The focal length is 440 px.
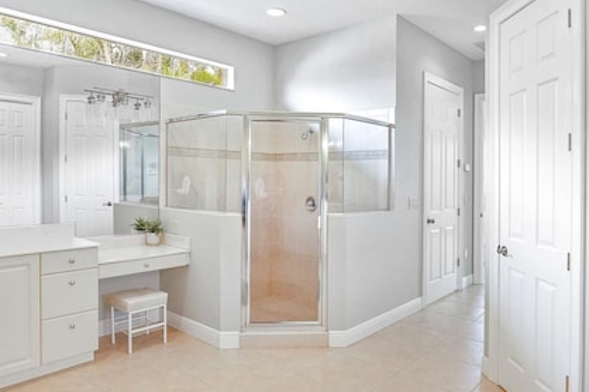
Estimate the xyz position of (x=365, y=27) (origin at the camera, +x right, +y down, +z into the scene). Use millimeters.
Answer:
(701, -1656, 4144)

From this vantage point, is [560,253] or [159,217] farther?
[159,217]

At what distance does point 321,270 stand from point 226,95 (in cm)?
210

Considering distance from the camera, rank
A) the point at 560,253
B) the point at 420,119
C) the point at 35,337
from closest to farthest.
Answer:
the point at 560,253 < the point at 35,337 < the point at 420,119

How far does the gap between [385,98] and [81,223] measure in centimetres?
281

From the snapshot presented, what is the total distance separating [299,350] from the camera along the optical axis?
11.5ft

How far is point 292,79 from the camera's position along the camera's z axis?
15.8ft

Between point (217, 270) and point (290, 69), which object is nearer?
point (217, 270)

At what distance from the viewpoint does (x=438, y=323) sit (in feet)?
13.3

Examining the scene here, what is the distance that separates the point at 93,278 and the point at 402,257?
2.64m

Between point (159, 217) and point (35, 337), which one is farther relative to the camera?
point (159, 217)

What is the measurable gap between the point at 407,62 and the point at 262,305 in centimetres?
261

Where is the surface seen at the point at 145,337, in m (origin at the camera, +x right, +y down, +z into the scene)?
(-1.23, 1.16, 3.77)

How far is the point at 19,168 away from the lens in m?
3.08

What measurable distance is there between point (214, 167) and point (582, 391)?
289cm

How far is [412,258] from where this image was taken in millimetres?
4312

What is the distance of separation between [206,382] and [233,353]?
0.51 meters

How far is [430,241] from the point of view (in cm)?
455

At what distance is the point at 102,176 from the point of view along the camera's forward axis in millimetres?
3539

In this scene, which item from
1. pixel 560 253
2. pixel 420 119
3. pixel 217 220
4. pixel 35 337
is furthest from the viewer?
pixel 420 119

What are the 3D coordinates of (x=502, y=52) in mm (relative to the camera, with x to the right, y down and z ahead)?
(1338, -921, 2686)

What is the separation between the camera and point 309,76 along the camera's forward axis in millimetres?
4664

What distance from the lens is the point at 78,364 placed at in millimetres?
3199
